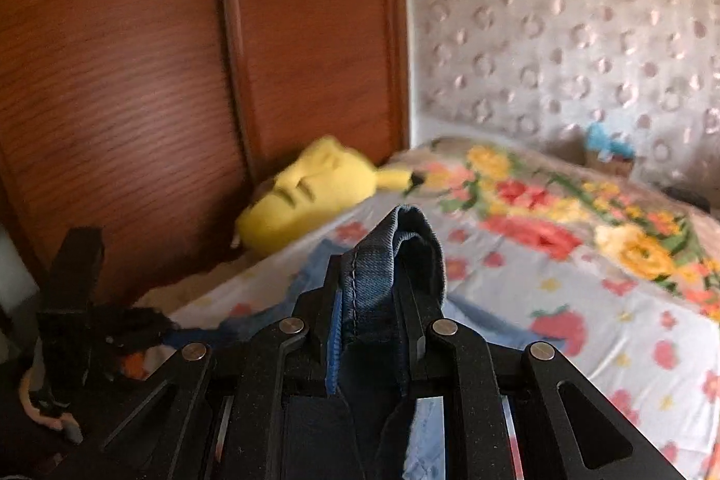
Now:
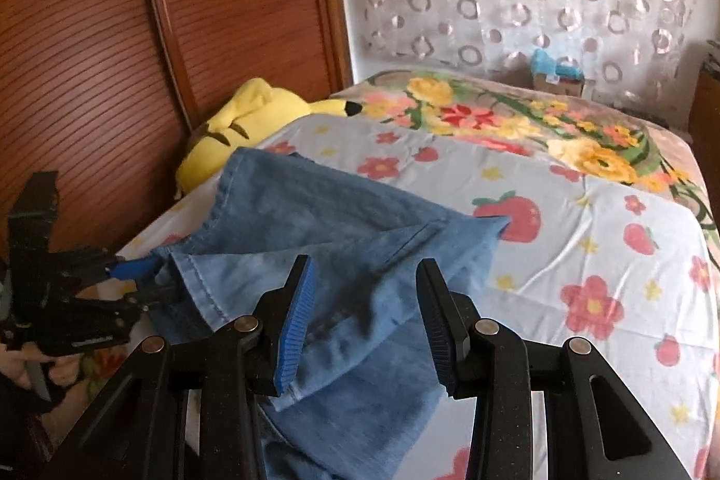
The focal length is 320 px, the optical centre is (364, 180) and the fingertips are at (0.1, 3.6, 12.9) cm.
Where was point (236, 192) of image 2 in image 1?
[317, 279]
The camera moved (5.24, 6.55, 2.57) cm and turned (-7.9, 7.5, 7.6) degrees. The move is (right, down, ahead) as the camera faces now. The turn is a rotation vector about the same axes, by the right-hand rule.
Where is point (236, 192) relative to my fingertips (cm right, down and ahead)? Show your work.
In image 1: (317, 279)
Lens distortion: too large to triangulate
Depth ~ 32.6 cm
Right of the camera ~ -13.9 cm
Down from the camera ~ 1.3 cm
From the fingertips = (right, down, depth) - fingertips = (-13.9, 1.3, 32.6) - (0.1, 3.6, 12.9) = (-14.0, -2.3, 19.7) cm
Between the fingers? no
